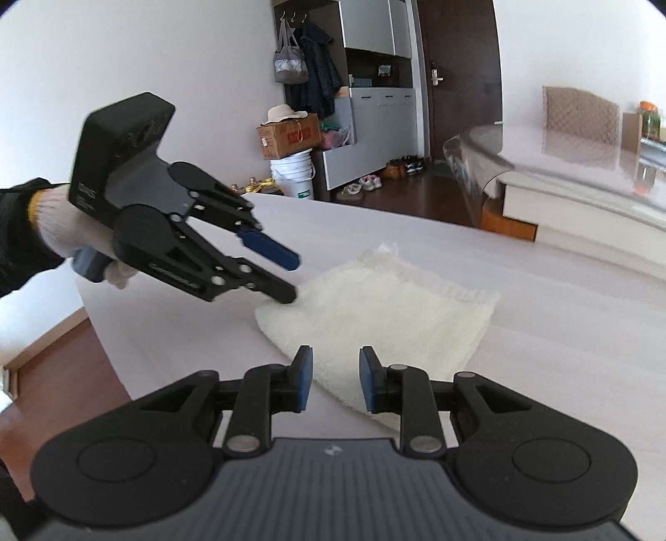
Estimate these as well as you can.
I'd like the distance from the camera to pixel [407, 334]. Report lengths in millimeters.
208 mm.
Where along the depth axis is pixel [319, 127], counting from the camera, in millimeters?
2193 mm.
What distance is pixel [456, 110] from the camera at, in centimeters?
289.1 cm.
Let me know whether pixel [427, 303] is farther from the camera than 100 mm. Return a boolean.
True
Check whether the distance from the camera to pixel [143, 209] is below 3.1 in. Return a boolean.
False
